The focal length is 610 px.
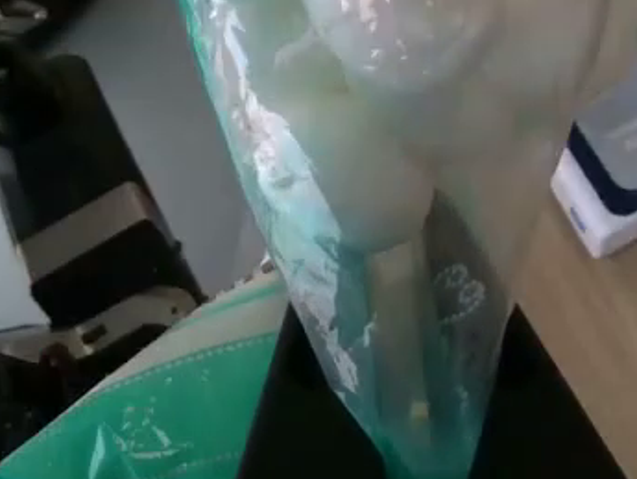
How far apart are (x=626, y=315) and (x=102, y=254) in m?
0.47

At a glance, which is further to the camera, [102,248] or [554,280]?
[102,248]

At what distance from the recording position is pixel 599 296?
383mm

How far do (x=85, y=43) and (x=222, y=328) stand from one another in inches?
73.24

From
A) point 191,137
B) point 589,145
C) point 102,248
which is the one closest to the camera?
point 589,145

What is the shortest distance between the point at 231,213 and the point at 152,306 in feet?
2.80

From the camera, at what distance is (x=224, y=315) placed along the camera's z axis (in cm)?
10.7

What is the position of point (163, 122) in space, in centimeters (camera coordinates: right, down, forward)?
(-39.9, -30.0, 156.7)

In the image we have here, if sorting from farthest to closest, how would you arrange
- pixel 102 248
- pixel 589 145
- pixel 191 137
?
pixel 191 137, pixel 102 248, pixel 589 145

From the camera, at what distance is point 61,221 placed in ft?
2.04

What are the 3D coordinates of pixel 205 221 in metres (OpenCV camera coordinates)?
(-0.267, -0.044, 1.449)

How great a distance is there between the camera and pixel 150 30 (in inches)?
65.04

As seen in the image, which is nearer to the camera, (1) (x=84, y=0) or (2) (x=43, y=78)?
(2) (x=43, y=78)

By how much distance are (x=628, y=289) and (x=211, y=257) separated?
1.14 meters

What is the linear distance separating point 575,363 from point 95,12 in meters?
1.76

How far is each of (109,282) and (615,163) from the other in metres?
0.47

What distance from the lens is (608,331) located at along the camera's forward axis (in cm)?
37.6

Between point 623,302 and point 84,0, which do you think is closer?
point 623,302

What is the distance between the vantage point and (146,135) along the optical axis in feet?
5.18

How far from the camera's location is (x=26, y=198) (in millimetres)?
644

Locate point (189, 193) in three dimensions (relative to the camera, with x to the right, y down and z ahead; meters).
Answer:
(-0.314, -0.113, 1.485)

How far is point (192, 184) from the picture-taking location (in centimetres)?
148.8

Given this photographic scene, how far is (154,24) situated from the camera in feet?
5.41
